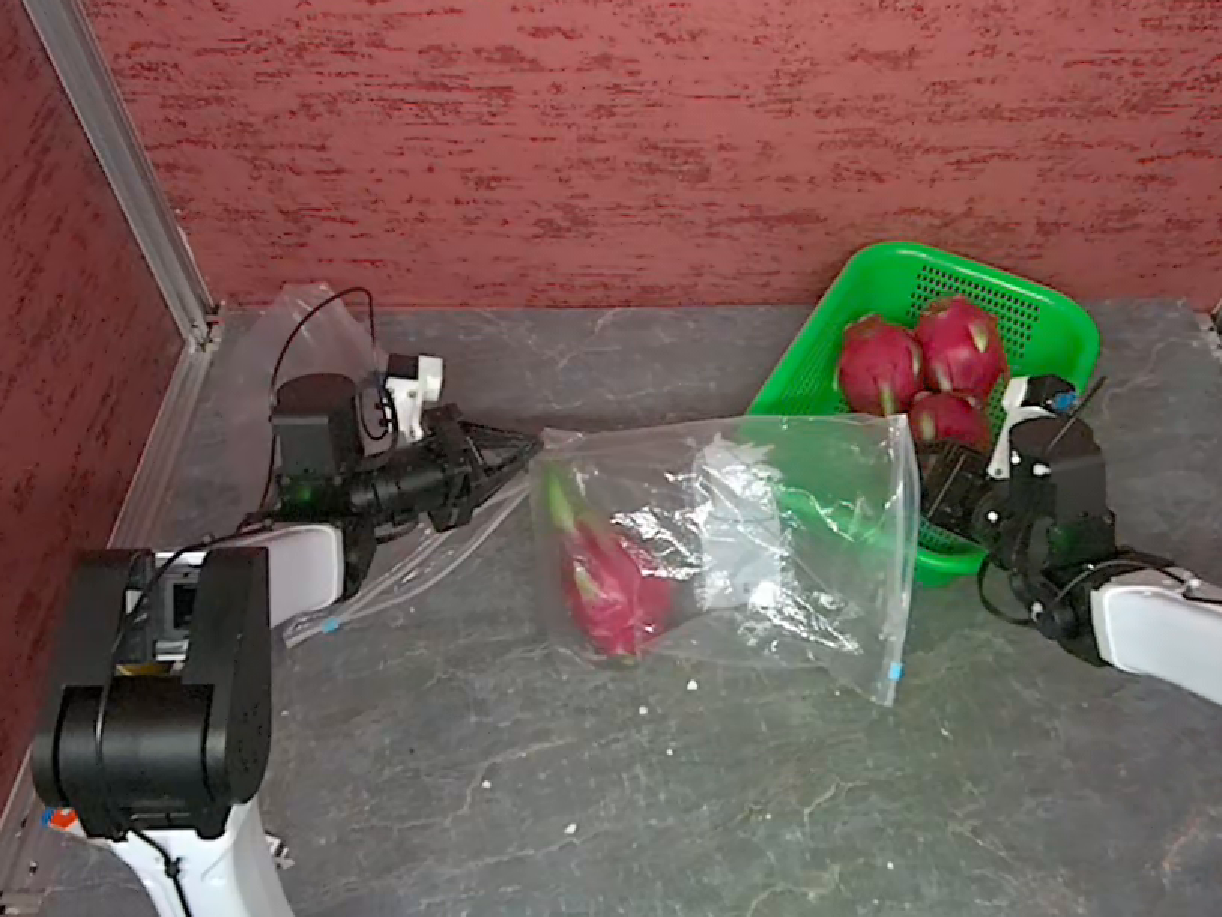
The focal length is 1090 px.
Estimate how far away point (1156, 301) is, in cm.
125.5
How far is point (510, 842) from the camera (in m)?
0.865
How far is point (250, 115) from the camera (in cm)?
106.6
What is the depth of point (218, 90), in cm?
105.0
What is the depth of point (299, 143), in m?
1.091
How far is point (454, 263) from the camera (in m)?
1.216
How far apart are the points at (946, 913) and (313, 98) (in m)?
0.913
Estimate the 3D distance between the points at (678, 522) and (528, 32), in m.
0.470
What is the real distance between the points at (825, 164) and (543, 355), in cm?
36.7
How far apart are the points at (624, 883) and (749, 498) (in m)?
0.316
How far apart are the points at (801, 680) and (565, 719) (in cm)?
20.6
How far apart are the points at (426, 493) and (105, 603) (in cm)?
33.7
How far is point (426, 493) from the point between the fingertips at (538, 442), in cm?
11.7
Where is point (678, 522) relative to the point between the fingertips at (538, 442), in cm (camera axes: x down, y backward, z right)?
6.2, 6.5, 12.0
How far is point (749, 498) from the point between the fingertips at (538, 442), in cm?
19.8
